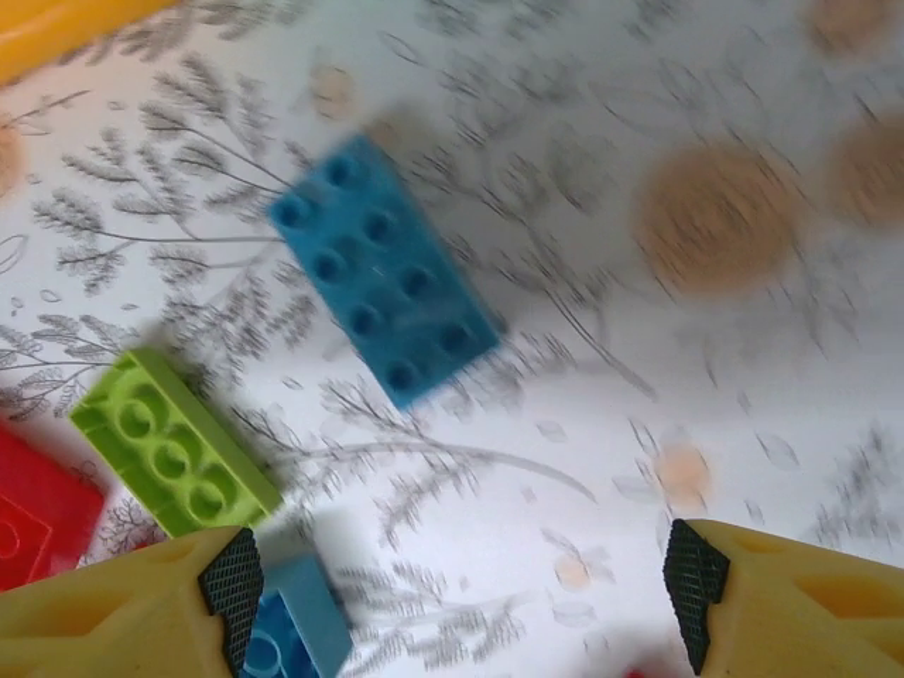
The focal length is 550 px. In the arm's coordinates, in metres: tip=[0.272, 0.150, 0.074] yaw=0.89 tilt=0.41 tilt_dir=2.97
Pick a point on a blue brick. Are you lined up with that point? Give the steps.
Blue brick: pixel (359, 233)
Where the gripper would land: (506, 446)
Gap right in the image ~ -0.032 m
Gap up in the image ~ 0.057 m
Image right, in the arm's axes = (cos(yaw), sin(yaw)) = (cos(0.89), sin(0.89)) = (0.629, 0.777)
Image up, in the arm's axes = (-sin(yaw), cos(yaw)) = (-0.777, 0.629)
Move = gap right * image right + gap up * image up = -0.032 * (0.629, 0.777) + 0.057 * (-0.777, 0.629) = (-0.064, 0.011) m
Target = tip + move = (0.272, 0.150) + (-0.064, 0.011) = (0.208, 0.161) m
Length of the move = sqrt((-0.064)**2 + 0.011**2) = 0.065 m
Lined up (within 0.02 m)? 0.065 >= 0.02, so no
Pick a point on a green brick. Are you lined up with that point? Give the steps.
Green brick: pixel (174, 455)
Where the gripper would land: (506, 446)
Gap right in the image ~ -0.100 m
Gap up in the image ~ -0.004 m
Image right, in the arm's axes = (cos(yaw), sin(yaw)) = (cos(0.89), sin(0.89)) = (0.629, 0.777)
Image up, in the arm's axes = (-sin(yaw), cos(yaw)) = (-0.777, 0.629)
Move = gap right * image right + gap up * image up = -0.100 * (0.629, 0.777) + (-0.004) * (-0.777, 0.629) = (-0.060, -0.080) m
Target = tip + move = (0.272, 0.150) + (-0.060, -0.080) = (0.212, 0.070) m
Length of the move = sqrt((-0.060)**2 + (-0.080)**2) = 0.100 m
Lined up (within 0.02 m)? 0.100 >= 0.02, so no
